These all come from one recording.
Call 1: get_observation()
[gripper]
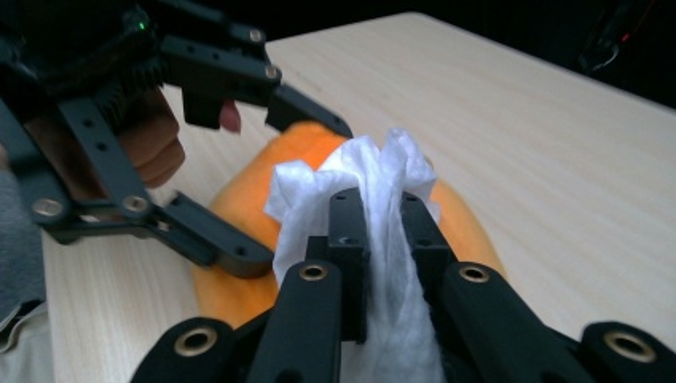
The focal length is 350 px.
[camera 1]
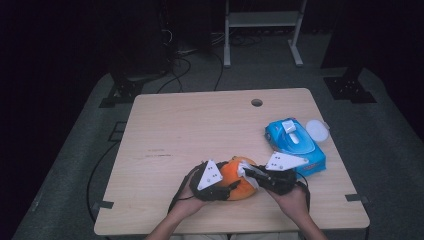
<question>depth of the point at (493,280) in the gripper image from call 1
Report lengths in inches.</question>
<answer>about 2.6 inches</answer>
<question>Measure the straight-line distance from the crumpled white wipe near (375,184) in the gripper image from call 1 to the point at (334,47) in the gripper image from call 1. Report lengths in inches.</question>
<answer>about 18.5 inches</answer>
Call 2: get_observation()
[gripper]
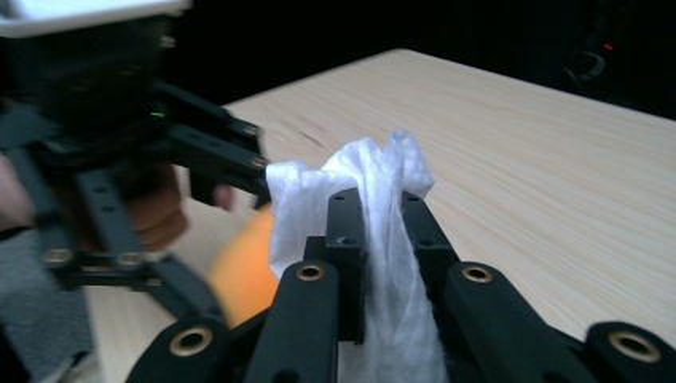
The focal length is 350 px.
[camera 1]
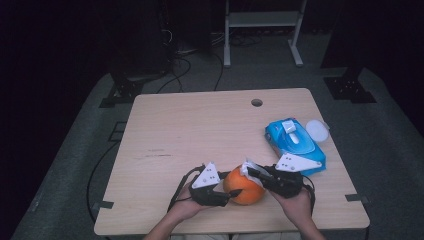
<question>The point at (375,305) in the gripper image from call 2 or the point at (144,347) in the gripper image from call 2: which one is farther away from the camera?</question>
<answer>the point at (144,347) in the gripper image from call 2</answer>
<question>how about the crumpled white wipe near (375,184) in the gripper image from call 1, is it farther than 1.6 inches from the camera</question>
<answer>yes</answer>
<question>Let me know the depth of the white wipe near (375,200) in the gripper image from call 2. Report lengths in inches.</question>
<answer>about 3.7 inches</answer>
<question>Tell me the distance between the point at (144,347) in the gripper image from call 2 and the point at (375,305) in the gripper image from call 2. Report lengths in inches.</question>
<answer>about 8.9 inches</answer>
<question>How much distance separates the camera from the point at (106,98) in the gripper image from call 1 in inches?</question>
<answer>about 5.3 inches</answer>
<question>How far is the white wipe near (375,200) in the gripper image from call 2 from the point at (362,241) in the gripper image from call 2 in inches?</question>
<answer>about 0.8 inches</answer>
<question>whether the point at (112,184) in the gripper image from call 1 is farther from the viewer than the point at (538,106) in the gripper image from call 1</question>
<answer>no</answer>
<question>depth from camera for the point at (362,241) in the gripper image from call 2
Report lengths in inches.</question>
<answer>about 3.0 inches</answer>
